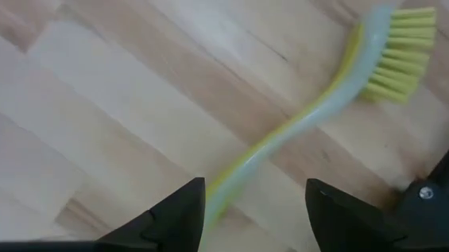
(1) Which side of centre would the slim yellow-green long-handled brush at [311, 111] appear on in a copy of this photo wrongly mirrored left-to-right twice, right or left?
Solution: right
(2) Swiping the slim yellow-green long-handled brush at [311, 111] away from the gripper: left or right, from the camera's view?
Solution: right
